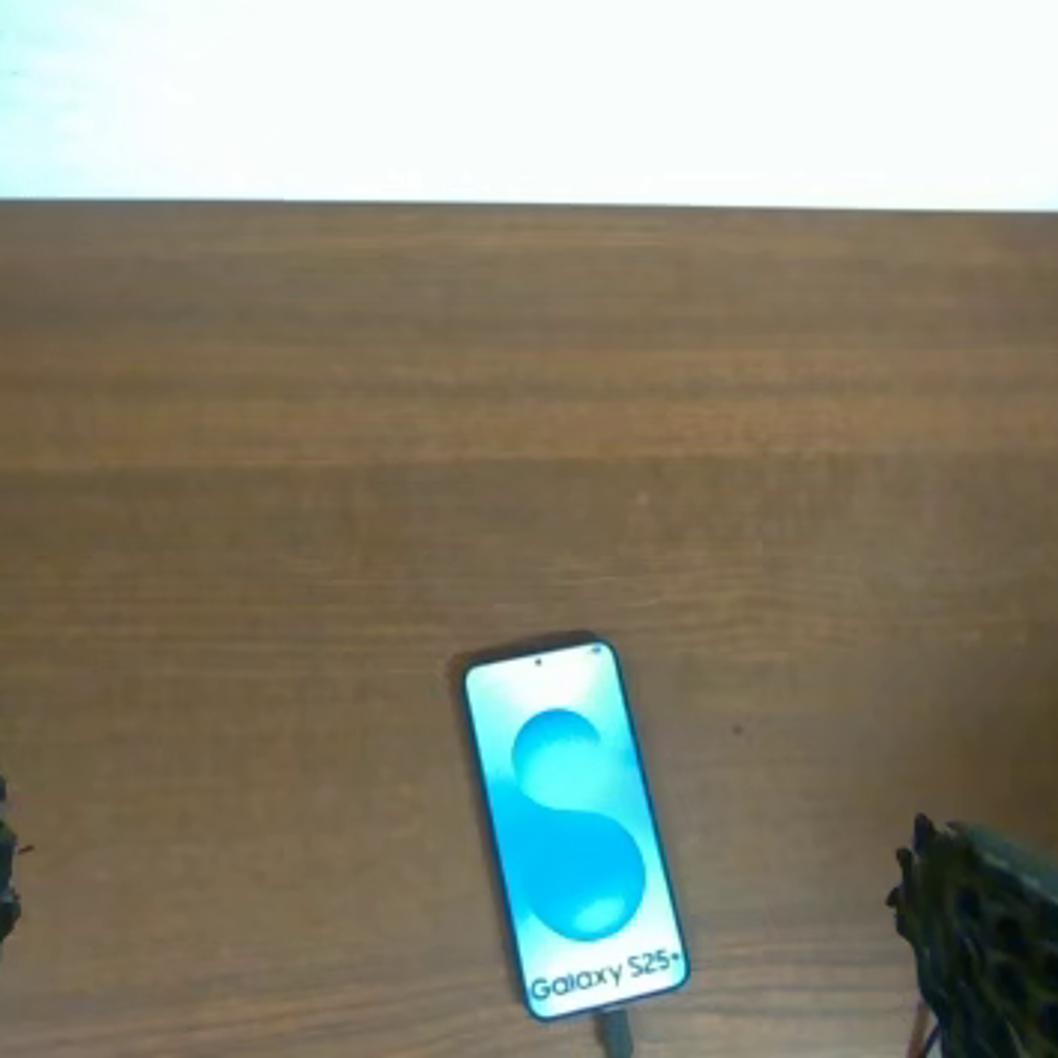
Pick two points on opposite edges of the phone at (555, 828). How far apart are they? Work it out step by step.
True size ≈ 7.3 cm
Edge pixels: (495, 841), (651, 810)
Apparent size = √((651 - 495)² + (841 - 810)²) = 159 px
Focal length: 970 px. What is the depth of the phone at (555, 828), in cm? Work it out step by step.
Depth = focal length × true size / apparent size = 970 × 7.3 / 159 = 44.5 cm
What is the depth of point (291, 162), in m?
0.49
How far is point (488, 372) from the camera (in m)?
0.51
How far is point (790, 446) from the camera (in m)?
0.52
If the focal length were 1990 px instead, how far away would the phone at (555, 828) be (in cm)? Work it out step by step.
Depth = focal length × true size / apparent size = 1990 × 7.3 / 159 = 91.4 cm
